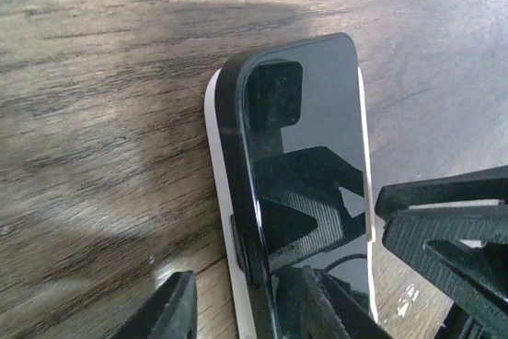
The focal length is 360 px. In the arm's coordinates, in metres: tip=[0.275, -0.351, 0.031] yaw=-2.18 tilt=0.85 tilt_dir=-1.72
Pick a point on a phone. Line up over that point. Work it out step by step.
Phone: pixel (284, 107)
Where the gripper would land: (199, 270)
Gap right in the picture ≈ 0.017 m
Gap up in the picture ≈ 0.049 m
Picture right, in the arm's axes = (cos(yaw), sin(yaw)) = (cos(-2.18), sin(-2.18)) = (-0.572, -0.820)
Picture up, in the arm's axes = (-sin(yaw), cos(yaw)) = (0.820, -0.572)
Move = gap right · picture right + gap up · picture up = 0.017 · (-0.572, -0.820) + 0.049 · (0.820, -0.572) = (0.030, -0.042) m
Target = tip + move = (0.275, -0.351) + (0.030, -0.042) = (0.305, -0.393) m
Length of the move = √(0.030² + (-0.042)²) = 0.052 m
Lined up to begin with (within 0.02 m)? 0.052 ≥ 0.02, so no
